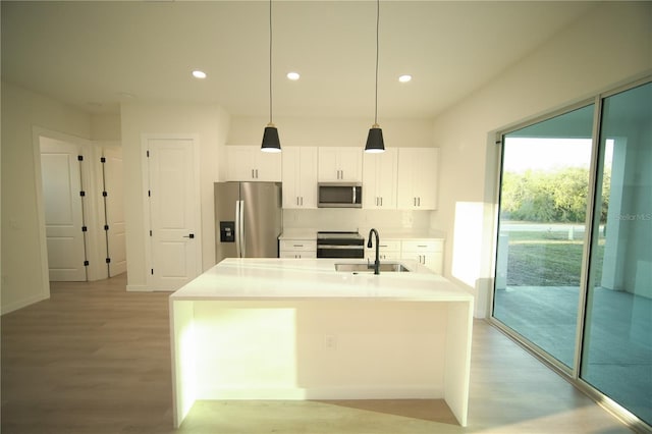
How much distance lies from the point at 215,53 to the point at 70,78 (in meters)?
2.00

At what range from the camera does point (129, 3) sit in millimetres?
2012

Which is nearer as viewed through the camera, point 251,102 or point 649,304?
point 649,304

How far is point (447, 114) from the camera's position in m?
4.26

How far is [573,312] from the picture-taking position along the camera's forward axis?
2377 millimetres

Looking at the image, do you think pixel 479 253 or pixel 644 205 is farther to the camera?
pixel 479 253

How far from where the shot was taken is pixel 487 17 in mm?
2119

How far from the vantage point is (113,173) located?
203 inches

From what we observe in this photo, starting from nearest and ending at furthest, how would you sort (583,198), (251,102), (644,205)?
(644,205) → (583,198) → (251,102)

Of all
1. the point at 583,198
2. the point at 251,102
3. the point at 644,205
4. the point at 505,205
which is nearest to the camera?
the point at 644,205

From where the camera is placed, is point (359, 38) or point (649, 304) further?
point (359, 38)

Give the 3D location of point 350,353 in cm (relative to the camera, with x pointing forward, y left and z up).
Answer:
(204, -18, -98)

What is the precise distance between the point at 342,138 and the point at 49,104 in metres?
4.24

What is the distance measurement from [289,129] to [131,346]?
361cm

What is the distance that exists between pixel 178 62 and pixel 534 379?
4331 millimetres

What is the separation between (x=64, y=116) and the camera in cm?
420

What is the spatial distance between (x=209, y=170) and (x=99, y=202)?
231 centimetres

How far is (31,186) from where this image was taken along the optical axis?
3.75 metres

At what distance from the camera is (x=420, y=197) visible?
4645mm

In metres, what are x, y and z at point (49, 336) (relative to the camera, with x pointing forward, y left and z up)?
(2.92, 2.86, -1.24)

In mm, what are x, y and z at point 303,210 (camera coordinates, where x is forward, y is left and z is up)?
(4867, 394, 114)

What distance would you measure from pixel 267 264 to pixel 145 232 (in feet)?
9.25

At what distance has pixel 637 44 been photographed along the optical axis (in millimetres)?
1732
